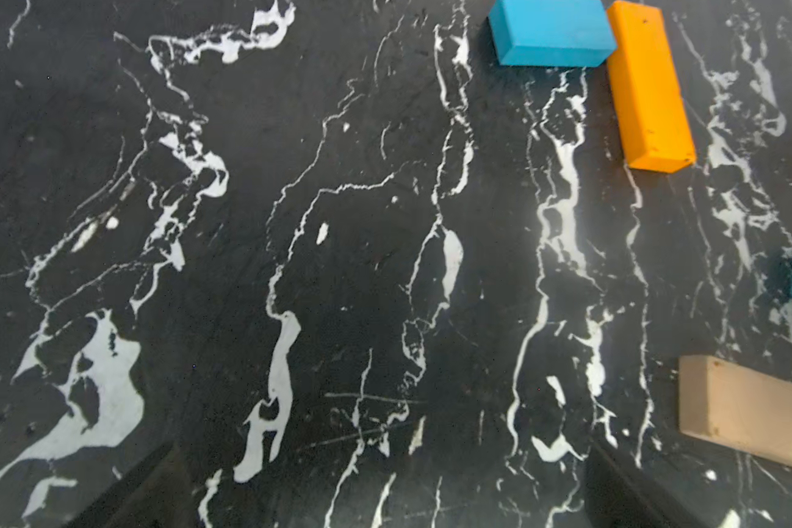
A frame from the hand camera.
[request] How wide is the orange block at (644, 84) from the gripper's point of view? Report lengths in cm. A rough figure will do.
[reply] I'd put it at 3 centimeters.
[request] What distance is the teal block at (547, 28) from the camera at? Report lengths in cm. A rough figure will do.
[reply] I'd estimate 20 centimeters.
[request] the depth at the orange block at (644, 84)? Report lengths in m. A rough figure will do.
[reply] 0.21 meters from the camera.
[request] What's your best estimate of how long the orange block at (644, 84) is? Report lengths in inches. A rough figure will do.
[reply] Looks like 4 inches.
